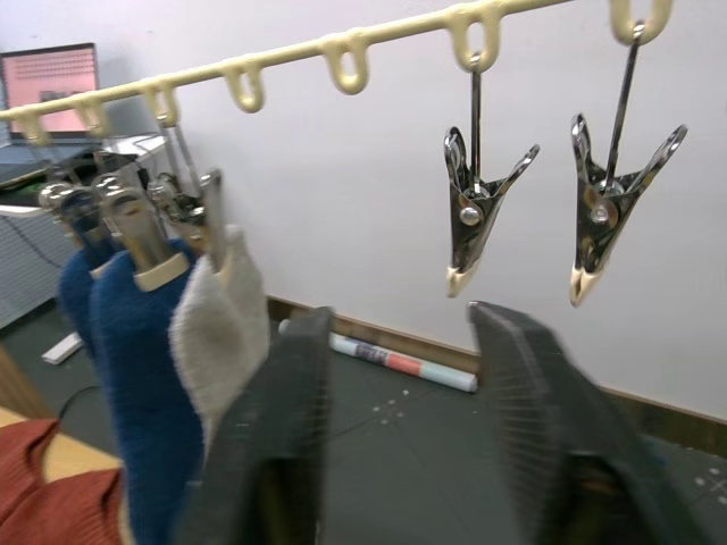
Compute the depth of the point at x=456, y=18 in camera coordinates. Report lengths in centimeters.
13.1 cm
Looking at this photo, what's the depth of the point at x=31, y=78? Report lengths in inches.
43.5 in
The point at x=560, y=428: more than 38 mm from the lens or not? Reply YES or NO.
YES
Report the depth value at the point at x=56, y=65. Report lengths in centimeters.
107.3 cm
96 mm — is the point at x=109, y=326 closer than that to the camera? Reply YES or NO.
NO
